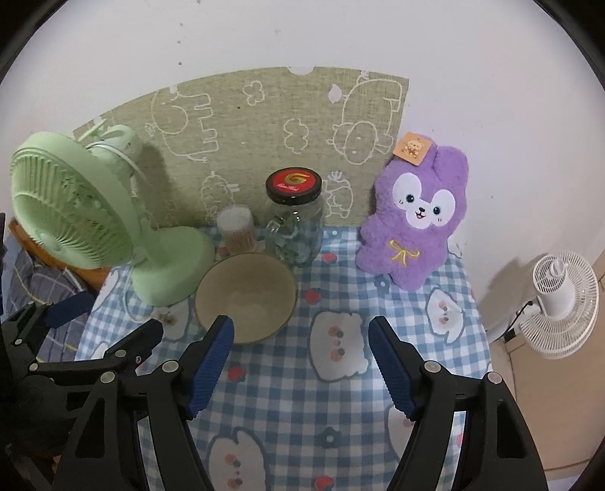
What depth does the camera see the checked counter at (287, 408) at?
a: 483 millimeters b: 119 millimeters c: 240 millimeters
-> c: 240 millimeters
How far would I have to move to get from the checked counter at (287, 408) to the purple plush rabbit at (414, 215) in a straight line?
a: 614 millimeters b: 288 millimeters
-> b: 288 millimeters
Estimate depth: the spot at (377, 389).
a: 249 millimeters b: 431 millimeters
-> a: 249 millimeters
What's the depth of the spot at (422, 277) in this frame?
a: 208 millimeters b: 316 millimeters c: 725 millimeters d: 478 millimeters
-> b: 316 millimeters
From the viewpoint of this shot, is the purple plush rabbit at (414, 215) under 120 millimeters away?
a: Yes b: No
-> b: No
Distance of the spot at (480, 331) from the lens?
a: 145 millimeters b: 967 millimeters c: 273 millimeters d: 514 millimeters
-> c: 273 millimeters
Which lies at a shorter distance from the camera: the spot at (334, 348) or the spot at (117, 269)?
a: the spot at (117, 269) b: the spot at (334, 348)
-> b: the spot at (334, 348)
